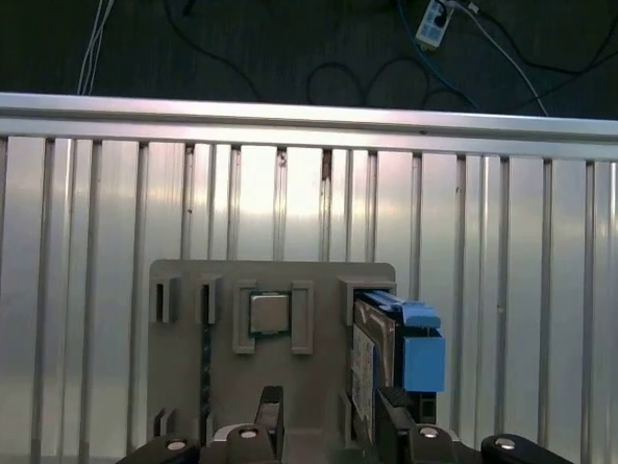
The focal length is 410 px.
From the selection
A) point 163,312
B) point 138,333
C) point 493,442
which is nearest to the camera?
point 493,442

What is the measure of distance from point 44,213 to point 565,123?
0.47 meters

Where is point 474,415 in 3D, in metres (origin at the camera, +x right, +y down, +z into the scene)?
(0.146, 0.162, 0.357)

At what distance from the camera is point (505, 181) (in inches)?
14.78

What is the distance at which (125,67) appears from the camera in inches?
47.92

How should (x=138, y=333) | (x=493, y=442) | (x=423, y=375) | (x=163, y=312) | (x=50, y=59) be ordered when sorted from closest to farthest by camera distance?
(x=493, y=442) → (x=423, y=375) → (x=163, y=312) → (x=138, y=333) → (x=50, y=59)

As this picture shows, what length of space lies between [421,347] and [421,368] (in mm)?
10

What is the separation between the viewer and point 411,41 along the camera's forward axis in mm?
1252

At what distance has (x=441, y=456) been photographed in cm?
9.9

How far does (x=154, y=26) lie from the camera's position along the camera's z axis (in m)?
1.23

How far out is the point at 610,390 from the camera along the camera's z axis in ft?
1.19

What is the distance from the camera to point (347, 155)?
1.205 feet

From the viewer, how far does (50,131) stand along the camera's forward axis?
0.35m

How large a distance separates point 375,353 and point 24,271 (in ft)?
1.00

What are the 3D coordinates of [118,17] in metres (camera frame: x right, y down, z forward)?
(-0.565, -0.636, 1.226)

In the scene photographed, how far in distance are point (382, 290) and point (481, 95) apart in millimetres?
1138

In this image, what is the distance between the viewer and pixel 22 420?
338mm

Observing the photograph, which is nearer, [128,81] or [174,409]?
[174,409]

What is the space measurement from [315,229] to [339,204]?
0.100ft

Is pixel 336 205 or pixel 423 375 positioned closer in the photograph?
pixel 423 375

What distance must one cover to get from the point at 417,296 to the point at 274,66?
104.5cm

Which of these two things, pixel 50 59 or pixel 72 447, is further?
pixel 50 59

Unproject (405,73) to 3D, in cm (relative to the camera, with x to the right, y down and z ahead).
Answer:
(29.0, -47.3, 124.8)
